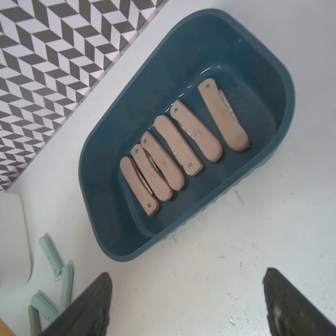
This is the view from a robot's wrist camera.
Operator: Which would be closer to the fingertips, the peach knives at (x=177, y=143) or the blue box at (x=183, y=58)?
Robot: It would be the peach knives.
